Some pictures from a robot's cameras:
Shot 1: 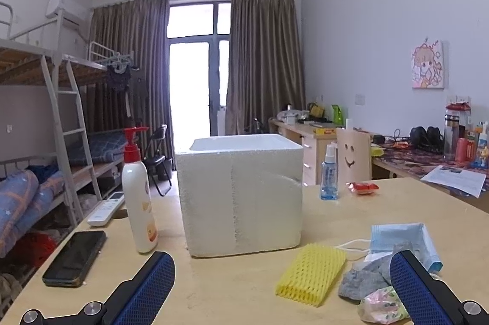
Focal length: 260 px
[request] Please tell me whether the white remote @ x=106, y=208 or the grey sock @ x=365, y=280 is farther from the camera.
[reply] The white remote.
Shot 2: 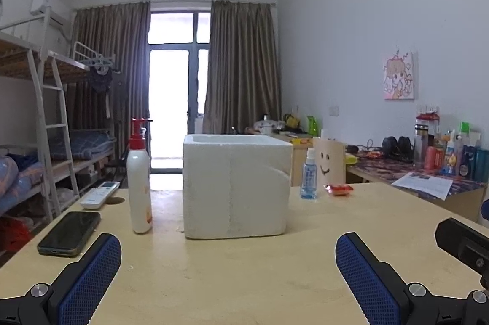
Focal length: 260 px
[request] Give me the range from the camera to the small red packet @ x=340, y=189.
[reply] Approx. 652 millimetres.
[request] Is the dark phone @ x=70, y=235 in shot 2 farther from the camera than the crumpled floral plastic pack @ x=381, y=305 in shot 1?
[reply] Yes.
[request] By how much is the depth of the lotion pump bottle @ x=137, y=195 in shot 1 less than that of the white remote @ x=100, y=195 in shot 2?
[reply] 217 millimetres.
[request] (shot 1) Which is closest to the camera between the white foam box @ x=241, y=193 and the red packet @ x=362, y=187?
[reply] The white foam box.
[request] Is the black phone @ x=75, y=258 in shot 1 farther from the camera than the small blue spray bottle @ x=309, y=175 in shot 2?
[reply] No.
